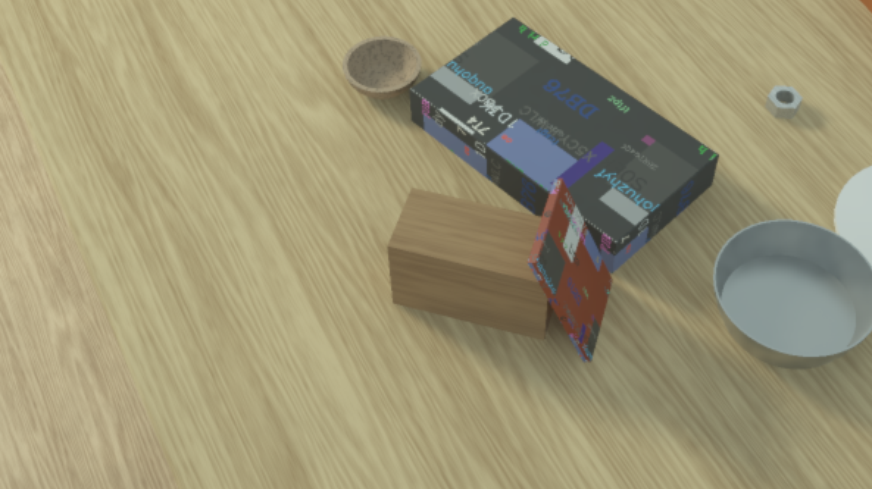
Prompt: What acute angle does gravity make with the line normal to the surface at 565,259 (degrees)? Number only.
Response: 67

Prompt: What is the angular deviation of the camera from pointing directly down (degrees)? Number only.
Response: 36

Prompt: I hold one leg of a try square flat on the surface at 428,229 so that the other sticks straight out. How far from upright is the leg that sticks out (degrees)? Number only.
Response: 0

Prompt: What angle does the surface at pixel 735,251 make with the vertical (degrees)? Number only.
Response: 16

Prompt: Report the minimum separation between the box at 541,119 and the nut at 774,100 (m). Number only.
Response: 0.07

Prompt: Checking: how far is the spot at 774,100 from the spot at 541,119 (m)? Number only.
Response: 0.16

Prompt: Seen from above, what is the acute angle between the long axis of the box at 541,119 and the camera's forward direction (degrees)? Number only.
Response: 42

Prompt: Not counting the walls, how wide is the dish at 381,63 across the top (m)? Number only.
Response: 0.05

